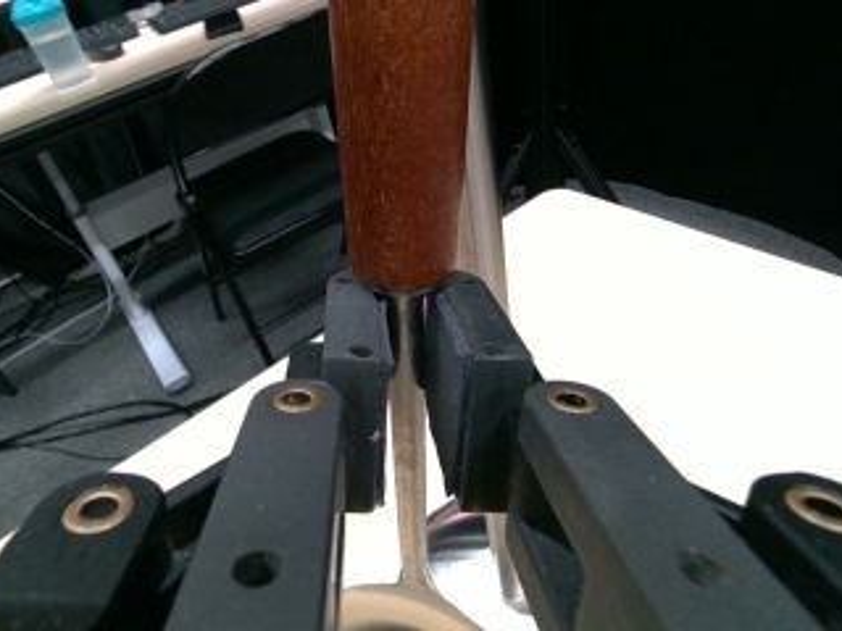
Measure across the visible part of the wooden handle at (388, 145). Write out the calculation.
Real span ≈ 1.9 cm
Endpoints: (340, 145), (464, 145)
Span in pixels = 464 − 340 = 124 px
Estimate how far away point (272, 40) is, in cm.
92.0
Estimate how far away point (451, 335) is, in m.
0.086
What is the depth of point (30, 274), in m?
1.760
